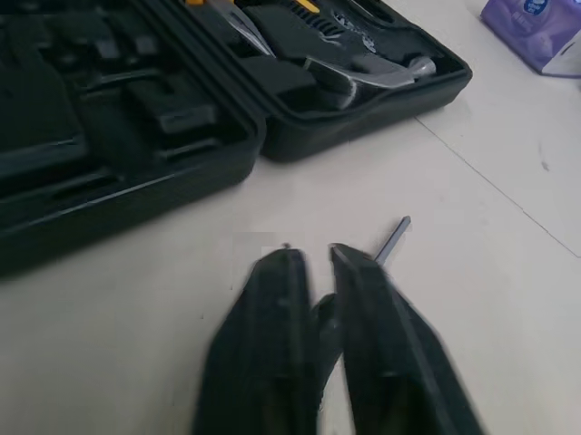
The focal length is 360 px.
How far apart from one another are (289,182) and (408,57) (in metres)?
0.152

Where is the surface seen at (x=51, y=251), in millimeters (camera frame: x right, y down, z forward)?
(-75, 10, 112)

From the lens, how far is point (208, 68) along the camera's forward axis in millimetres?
172

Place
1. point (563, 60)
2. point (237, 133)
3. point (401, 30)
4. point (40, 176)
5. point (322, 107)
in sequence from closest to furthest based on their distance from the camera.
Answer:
point (40, 176) → point (237, 133) → point (322, 107) → point (401, 30) → point (563, 60)

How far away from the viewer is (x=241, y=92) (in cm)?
17.1

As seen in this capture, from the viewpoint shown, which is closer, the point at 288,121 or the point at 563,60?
the point at 288,121

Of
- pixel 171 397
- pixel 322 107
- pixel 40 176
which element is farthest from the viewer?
pixel 322 107

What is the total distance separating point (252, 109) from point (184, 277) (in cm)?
8.2

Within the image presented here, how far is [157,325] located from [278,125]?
9.9 cm

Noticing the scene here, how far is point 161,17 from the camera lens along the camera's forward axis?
0.188 meters

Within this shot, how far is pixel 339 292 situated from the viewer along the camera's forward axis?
83mm

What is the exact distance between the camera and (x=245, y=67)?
0.579ft

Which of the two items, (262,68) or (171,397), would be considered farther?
(262,68)

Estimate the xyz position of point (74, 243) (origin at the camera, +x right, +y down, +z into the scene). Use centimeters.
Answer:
(-7.0, 0.7, 11.6)

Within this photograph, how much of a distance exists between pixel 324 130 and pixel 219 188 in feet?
0.192

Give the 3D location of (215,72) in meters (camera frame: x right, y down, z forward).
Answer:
(-0.035, -0.071, 0.172)

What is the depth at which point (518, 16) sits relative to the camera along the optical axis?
412 mm

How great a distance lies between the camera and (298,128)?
0.534 ft

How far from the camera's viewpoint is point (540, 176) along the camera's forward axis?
0.248m

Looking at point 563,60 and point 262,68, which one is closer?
point 262,68

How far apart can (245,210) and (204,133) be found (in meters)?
0.042

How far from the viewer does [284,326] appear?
0.063 meters

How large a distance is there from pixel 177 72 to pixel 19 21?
7.2 cm
